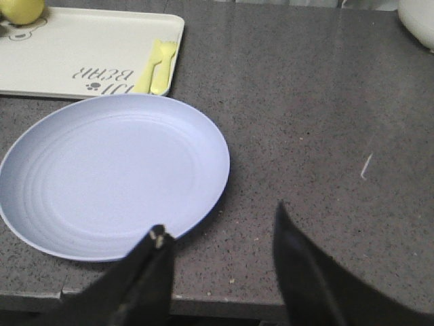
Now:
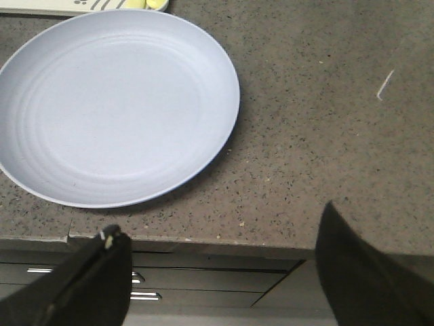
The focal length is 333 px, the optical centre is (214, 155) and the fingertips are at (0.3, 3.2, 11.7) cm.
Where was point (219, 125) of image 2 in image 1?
[211, 188]
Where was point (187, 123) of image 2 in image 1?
[181, 187]
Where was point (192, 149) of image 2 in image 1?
[185, 210]
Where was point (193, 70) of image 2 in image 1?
[189, 144]
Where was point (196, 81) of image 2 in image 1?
[191, 153]
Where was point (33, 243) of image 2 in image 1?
[26, 300]
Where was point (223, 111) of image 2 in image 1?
[215, 177]
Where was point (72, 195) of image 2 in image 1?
[71, 250]
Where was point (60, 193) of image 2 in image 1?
[59, 248]
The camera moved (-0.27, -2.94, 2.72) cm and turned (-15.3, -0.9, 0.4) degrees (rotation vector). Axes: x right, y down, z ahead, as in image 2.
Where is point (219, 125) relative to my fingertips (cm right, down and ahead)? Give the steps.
In image 1: (211, 188)
Lens distortion: small
With the camera's turn undone = (211, 188) rotated by (15.3, 0.9, -0.4) degrees = (216, 98)
Parallax in y = 98 − 125 = -27 px
Pixels from centre = 98 − 155 = -57 px
Depth = (focal length × move down − pixels from centre × move ahead) ÷ parallax = (333 × (-2.94) − (-57) × 2.72) ÷ (-27) = (-979.02 − (-155.04)) ÷ (-27) = -823.98 ÷ (-27) = 30.5 cm
Right of the camera = (x − centre x) × depth ÷ focal length = (219 − 214) × 30.5 ÷ 333 = 0.5 cm
Down from the camera = (y − centre y) × depth ÷ focal length = (125 − 155) × 30.5 ÷ 333 = -2.7 cm
From the fingertips = (right, down, depth) − fingertips = (0.5, -2.7, 30.5) − (0.3, 3.2, 11.7) = (0.2, -5.9, 18.8) cm
Between the fingers? no
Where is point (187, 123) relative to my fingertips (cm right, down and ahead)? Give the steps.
In image 1: (181, 187)
Lens distortion: small
With the camera's turn undone = (181, 187) rotated by (15.3, 0.9, -0.4) degrees = (186, 98)
Parallax in y = 98 − 123 = -25 px
Pixels from centre = 98 − 155 = -57 px
Depth = (focal length × move down − pixels from centre × move ahead) ÷ parallax = (333 × (-2.94) − (-57) × 2.72) ÷ (-25) = (-979.02 − (-155.04)) ÷ (-25) = -823.98 ÷ (-25) = 33.0 cm
Right of the camera = (x − centre x) × depth ÷ focal length = (187 − 214) × 33.0 ÷ 333 = -2.7 cm
Down from the camera = (y − centre y) × depth ÷ focal length = (123 − 155) × 33.0 ÷ 333 = -3.2 cm
From the fingertips = (right, down, depth) − fingertips = (-2.7, -3.2, 33.0) − (0.3, 3.2, 11.7) = (-3.0, -6.4, 21.3) cm
Between the fingers? no
